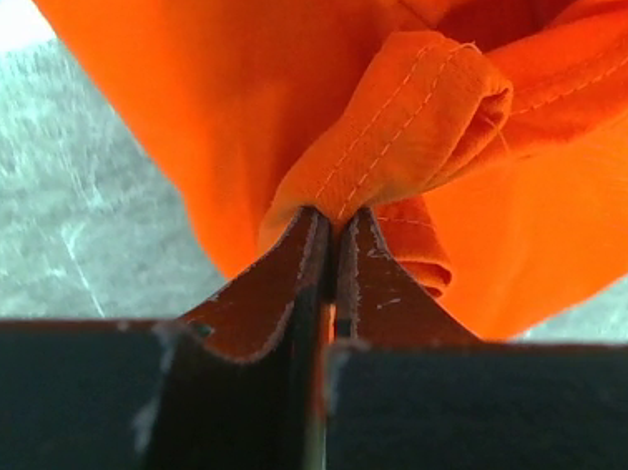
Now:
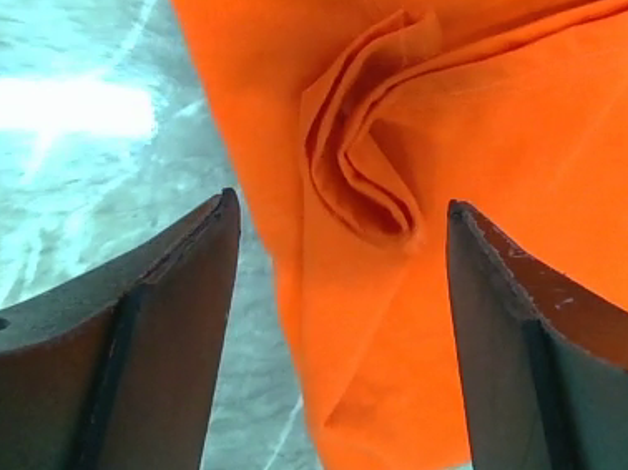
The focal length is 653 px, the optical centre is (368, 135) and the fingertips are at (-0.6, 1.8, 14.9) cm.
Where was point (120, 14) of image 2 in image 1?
out of view
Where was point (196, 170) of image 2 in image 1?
[46, 90]
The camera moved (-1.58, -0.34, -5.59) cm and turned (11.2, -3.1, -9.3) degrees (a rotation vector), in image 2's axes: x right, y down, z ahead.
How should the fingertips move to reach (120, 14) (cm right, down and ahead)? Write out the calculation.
In image 1: out of view, so can't triangulate
Depth ≈ 21.4 cm
Right of the camera = (x - centre x) · depth / focal length = (120 - 368) · 21.4 / 653 = -8.1 cm
Down from the camera = (y - centre y) · depth / focal length = (14 - 135) · 21.4 / 653 = -4.0 cm
Offset = (right, down, depth) - fingertips = (-8.1, -4.0, 21.4) - (-0.6, 1.8, 14.9) = (-7.5, -5.8, 6.5) cm
Would closing now pinch that exact spot? no
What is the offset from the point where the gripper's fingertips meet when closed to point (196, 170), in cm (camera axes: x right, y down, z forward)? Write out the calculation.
In image 1: (46, 90)
Lens distortion: small
With the camera's turn undone = (46, 90) rotated by (-11.2, 3.1, 9.3) degrees = (90, 170)
Disparity in x = 90 - 196 = -106 px
Pixels from centre = 90 - 368 = -278 px
Depth = (focal length · move right - pixels from centre · move ahead) / disparity = (653 · (-1.58) - (-278) · (-5.59)) / (-106) = (-1031.74 - 1554.02) / (-106) = -2585.76 / (-106) = 24.4 cm
Right of the camera = (x - centre x) · depth / focal length = (196 - 368) · 24.4 / 653 = -6.4 cm
Down from the camera = (y - centre y) · depth / focal length = (170 - 135) · 24.4 / 653 = 1.3 cm
Offset = (right, down, depth) - fingertips = (-6.4, 1.3, 24.4) - (-0.6, 1.8, 14.9) = (-5.8, -0.5, 9.5) cm
Would closing now pinch that exact spot? no
